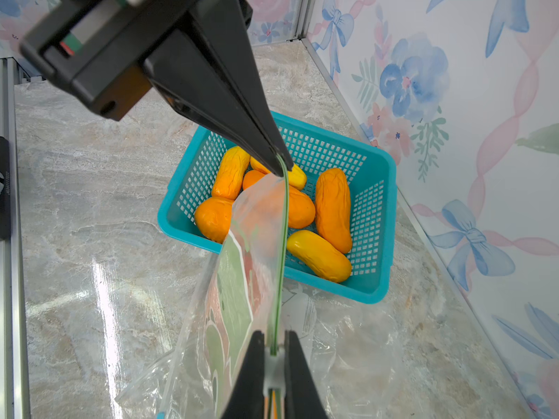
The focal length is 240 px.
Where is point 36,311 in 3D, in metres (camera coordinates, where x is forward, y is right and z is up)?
(0.353, -0.370, -0.145)

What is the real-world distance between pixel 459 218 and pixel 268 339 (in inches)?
20.33

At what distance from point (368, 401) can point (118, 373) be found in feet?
1.288

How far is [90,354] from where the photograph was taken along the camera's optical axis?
346 millimetres

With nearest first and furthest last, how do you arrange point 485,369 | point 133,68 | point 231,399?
point 231,399 < point 133,68 < point 485,369

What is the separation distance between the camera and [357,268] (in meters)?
0.412

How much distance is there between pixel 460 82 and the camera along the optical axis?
1.301 feet

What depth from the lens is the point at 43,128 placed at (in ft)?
1.514

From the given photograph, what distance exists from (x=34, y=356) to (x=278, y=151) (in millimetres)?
469

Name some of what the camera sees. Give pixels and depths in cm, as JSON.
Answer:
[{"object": "slider", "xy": [274, 365], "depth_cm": 8.1}]

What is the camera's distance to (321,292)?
43.5 centimetres

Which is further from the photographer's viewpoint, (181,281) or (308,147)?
(308,147)

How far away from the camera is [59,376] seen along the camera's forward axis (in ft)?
1.086

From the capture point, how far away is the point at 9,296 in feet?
1.158

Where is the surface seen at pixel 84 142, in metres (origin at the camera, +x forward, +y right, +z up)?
(0.464, -0.389, 0.124)

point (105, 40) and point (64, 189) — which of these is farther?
point (64, 189)

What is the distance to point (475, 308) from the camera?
48.0cm

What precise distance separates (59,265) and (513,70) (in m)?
0.745
